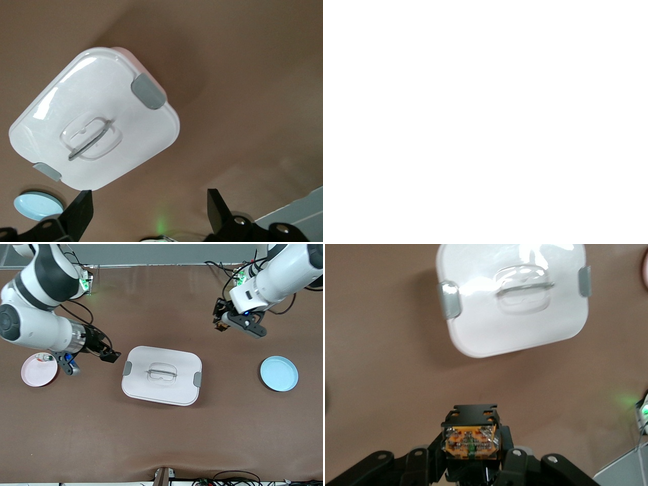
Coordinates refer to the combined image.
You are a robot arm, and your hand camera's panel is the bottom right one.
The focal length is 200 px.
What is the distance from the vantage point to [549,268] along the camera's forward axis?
420 millimetres

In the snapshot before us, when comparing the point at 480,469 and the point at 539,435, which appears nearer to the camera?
the point at 480,469

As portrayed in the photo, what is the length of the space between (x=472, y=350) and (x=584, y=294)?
11.20 inches

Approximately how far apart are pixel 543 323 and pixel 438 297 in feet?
0.88

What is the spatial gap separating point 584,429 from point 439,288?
686 millimetres

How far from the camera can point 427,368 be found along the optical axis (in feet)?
1.74

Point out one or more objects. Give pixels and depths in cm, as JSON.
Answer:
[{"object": "box", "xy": [513, 298], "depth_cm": 40.7}, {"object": "orange switch", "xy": [470, 438], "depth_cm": 12.1}]

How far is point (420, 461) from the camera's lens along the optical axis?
106 millimetres

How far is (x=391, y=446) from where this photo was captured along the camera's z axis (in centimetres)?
53.7

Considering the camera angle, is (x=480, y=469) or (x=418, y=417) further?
(x=418, y=417)

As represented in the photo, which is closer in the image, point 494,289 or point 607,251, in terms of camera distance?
point 494,289

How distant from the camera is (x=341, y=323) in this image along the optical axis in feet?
1.51

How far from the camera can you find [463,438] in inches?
4.80

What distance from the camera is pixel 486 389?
58.7cm

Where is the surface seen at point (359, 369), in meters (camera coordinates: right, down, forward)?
(-0.307, 0.011, 0.486)

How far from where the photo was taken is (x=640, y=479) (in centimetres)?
86.3

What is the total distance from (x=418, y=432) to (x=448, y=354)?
0.764 feet

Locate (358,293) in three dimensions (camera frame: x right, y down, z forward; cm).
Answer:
(-29.3, -16.5, 46.0)
